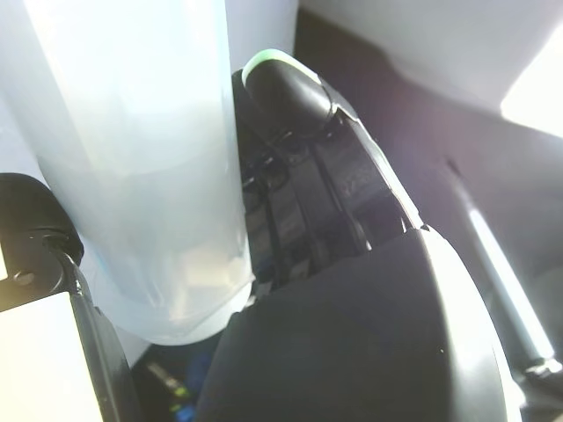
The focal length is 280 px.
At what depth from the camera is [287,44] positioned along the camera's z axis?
43.3cm

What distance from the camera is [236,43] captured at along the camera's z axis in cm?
32.0

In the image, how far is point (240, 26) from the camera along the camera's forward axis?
309 millimetres

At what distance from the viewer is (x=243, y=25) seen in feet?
1.019
